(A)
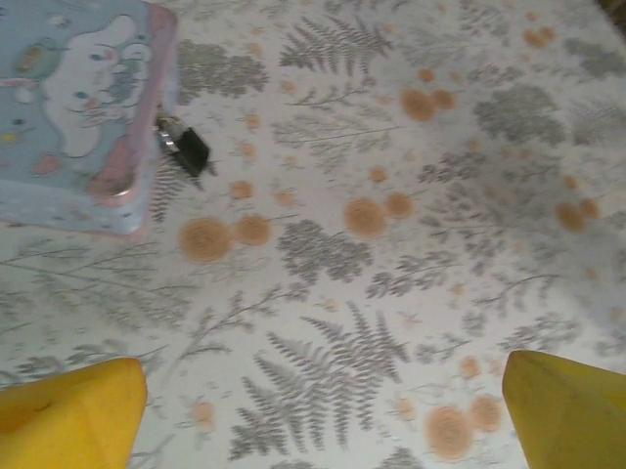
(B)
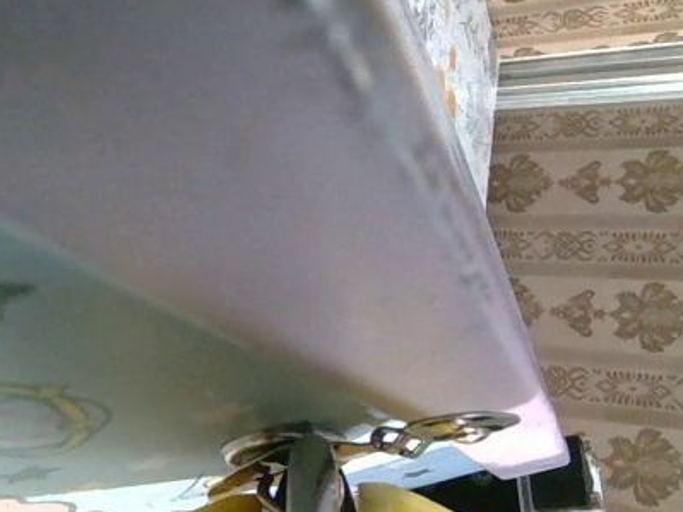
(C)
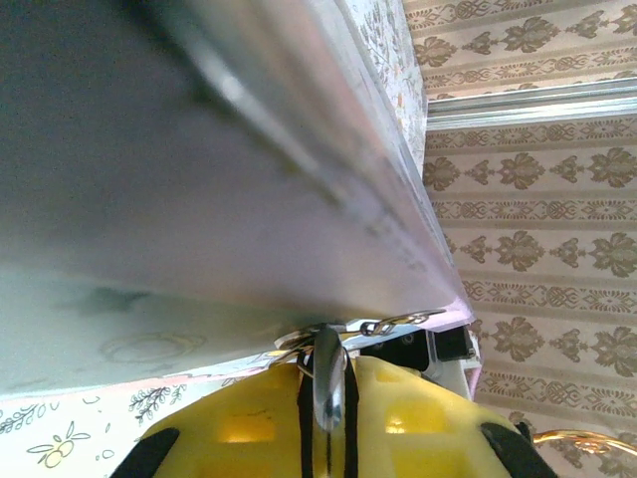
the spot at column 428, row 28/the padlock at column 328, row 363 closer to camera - the padlock at column 328, row 363
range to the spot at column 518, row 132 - 26.8 in
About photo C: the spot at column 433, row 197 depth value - 28.1 in
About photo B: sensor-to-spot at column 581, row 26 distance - 27.3 in
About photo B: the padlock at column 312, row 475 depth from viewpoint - 3.0 in
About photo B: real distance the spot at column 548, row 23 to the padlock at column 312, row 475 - 27.7 in
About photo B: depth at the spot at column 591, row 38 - 28.0 in
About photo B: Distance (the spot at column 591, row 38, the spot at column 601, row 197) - 6.5 in
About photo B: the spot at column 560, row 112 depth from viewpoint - 29.7 in
